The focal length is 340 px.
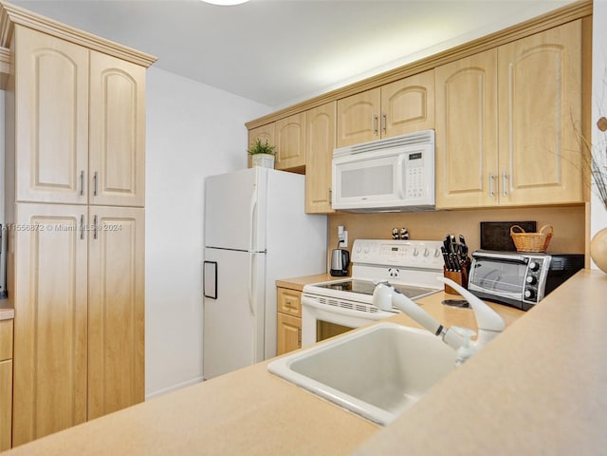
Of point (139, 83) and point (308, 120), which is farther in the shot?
point (308, 120)

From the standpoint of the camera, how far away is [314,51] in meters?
2.46

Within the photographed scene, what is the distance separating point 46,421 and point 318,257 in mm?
2031

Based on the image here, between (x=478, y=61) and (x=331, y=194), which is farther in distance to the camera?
(x=331, y=194)

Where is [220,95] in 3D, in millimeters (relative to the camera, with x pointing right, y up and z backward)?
(-762, 1215, -3150)

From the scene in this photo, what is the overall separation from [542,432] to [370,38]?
2.52 meters

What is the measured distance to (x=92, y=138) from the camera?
191 cm

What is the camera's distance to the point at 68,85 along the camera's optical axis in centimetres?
184

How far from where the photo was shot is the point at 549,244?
1986 mm

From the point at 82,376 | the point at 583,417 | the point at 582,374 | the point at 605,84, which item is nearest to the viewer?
the point at 583,417

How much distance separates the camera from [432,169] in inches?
83.7

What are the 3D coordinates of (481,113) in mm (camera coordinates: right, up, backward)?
(1012, 651, -1952)

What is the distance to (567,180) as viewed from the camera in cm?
166

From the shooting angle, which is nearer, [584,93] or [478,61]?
[584,93]

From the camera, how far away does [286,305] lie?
2545mm

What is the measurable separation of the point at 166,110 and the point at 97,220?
1.26m

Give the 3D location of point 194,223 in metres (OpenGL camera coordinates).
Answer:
(-0.94, 0.04, -2.96)

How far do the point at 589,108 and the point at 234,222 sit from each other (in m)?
2.21

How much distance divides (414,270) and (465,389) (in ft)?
7.45

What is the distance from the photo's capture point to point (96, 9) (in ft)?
6.56

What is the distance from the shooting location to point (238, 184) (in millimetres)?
2658

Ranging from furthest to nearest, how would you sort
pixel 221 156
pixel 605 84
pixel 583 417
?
pixel 221 156
pixel 605 84
pixel 583 417

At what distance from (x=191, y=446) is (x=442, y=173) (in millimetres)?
1997
